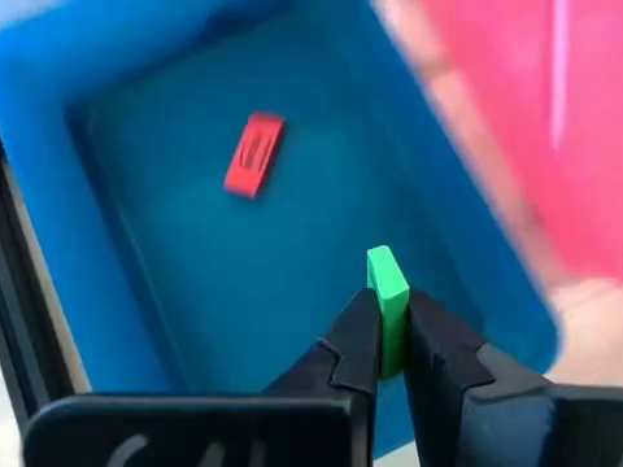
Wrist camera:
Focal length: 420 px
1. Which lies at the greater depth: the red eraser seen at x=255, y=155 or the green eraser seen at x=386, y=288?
red eraser
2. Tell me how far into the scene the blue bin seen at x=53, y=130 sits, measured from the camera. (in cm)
25.1
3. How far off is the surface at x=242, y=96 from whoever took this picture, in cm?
26.6
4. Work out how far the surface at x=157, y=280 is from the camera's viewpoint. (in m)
0.255
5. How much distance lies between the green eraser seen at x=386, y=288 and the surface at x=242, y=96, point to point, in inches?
8.1
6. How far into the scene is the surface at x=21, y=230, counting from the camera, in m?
0.273
